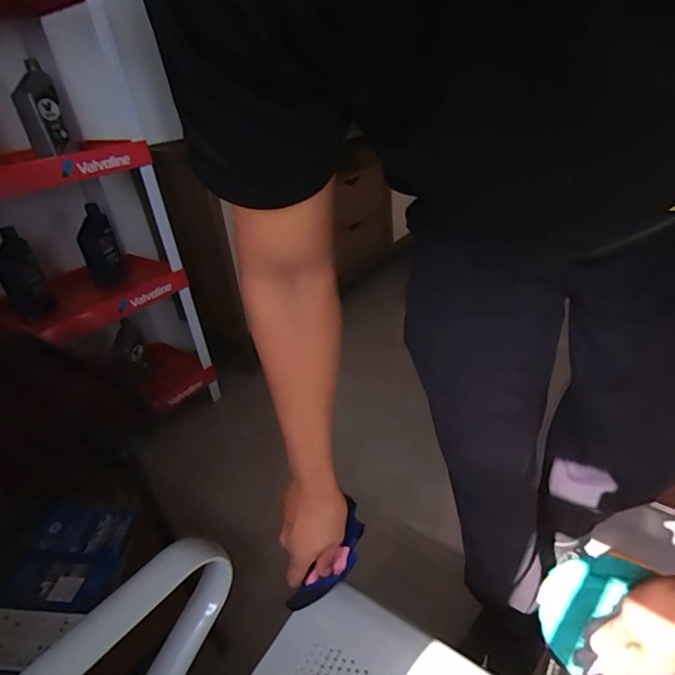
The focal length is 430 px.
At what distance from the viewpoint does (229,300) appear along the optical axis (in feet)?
4.762

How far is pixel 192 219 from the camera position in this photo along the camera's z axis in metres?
1.273

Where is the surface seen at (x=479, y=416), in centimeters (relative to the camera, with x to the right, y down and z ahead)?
(19.1, 10.6, 58.0)

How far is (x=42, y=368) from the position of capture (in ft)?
3.312

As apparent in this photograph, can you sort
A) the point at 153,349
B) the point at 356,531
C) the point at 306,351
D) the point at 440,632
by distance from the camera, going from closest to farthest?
the point at 306,351
the point at 356,531
the point at 440,632
the point at 153,349

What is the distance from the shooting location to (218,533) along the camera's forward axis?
47.69 inches

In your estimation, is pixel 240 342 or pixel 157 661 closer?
pixel 157 661

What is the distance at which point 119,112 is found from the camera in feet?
3.621

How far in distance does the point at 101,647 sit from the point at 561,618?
0.477 m

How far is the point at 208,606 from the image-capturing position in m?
0.458

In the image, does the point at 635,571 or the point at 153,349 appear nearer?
the point at 635,571

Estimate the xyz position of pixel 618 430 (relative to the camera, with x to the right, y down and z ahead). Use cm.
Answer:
(33.8, 11.2, 51.8)

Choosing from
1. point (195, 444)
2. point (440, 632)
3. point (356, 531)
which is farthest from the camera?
point (195, 444)

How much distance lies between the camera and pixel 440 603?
883 mm

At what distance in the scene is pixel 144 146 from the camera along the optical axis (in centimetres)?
112.2

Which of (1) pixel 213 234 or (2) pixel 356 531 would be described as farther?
(1) pixel 213 234

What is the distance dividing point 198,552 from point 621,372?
50.2cm

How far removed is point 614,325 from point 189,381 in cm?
126.3

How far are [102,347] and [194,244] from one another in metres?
0.398

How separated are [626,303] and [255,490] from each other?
3.720 ft

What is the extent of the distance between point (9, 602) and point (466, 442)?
85.0 cm

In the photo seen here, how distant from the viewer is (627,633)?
0.412m

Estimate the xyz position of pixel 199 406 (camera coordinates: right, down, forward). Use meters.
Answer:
(-0.450, 0.226, 1.410)
